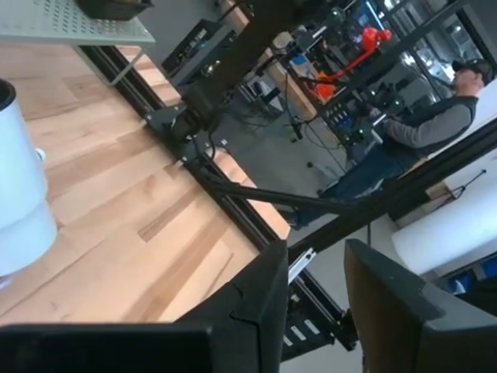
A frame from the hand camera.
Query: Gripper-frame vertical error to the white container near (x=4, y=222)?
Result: 6.2 cm down
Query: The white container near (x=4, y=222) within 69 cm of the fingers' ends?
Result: yes
